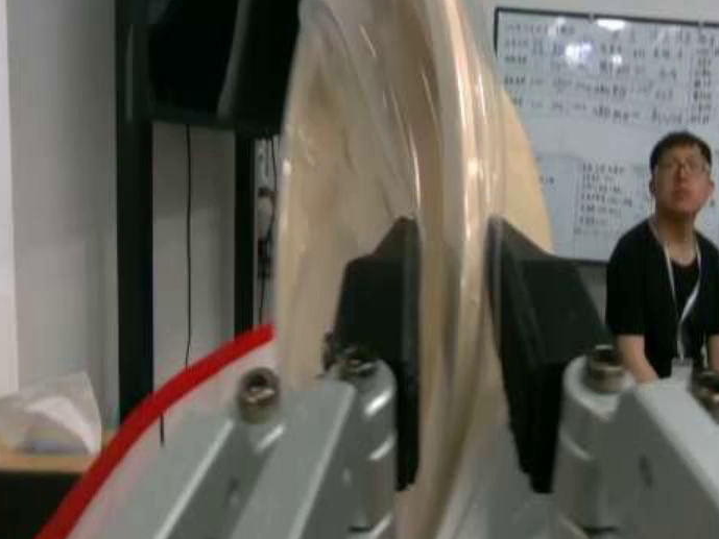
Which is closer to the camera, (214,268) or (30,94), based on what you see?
(30,94)

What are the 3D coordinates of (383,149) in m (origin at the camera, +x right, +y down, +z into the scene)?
(0.009, -0.031, 0.175)

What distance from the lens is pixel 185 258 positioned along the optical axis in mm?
1126

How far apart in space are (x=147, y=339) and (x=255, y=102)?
1.341ft

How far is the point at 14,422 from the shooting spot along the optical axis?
68.7 cm

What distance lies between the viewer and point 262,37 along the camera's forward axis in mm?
1070

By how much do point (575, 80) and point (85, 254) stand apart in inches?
74.66

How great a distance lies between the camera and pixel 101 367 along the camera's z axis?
949 millimetres

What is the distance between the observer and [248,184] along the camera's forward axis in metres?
1.324

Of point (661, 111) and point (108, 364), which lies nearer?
point (108, 364)

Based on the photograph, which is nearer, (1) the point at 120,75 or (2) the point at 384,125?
(2) the point at 384,125

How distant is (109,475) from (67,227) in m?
0.748

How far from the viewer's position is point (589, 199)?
2.102m

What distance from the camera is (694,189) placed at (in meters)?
1.441

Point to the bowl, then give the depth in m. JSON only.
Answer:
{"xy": [398, 118], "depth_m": 0.168}

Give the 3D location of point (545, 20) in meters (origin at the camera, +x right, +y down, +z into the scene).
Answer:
(0.792, -0.799, 2.050)

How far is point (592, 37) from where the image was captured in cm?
201.5

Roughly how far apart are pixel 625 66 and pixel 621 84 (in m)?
0.060
